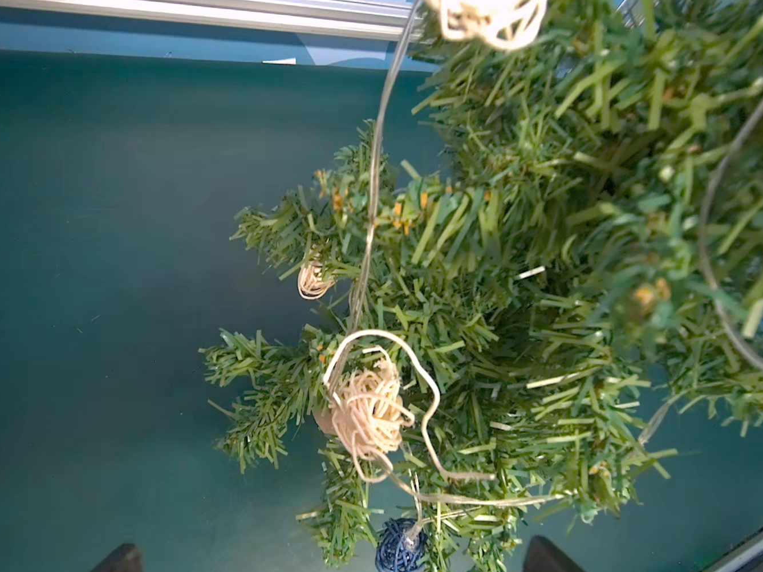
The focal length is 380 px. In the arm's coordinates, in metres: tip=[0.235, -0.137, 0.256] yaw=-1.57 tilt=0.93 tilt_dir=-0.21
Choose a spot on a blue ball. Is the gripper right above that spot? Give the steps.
Blue ball: pixel (401, 554)
Where the gripper would land: (250, 524)
Gap right in the image ~ 0.071 m
Gap up in the image ~ -0.012 m
Image right, in the arm's axes = (cos(yaw), sin(yaw)) = (cos(-1.57), sin(-1.57)) = (0.001, -1.000)
Image up, in the arm's axes = (-sin(yaw), cos(yaw)) = (1.000, 0.001)
Move = gap right * image right + gap up * image up = 0.071 * (0.001, -1.000) + (-0.012) * (1.000, 0.001) = (-0.012, -0.071) m
New position = tip + move = (0.235, -0.137) + (-0.012, -0.071) = (0.223, -0.208) m
Distance to move = sqrt((-0.012)**2 + (-0.071)**2) = 0.072 m
Lined up (within 0.02 m)? 0.072 >= 0.02, so no
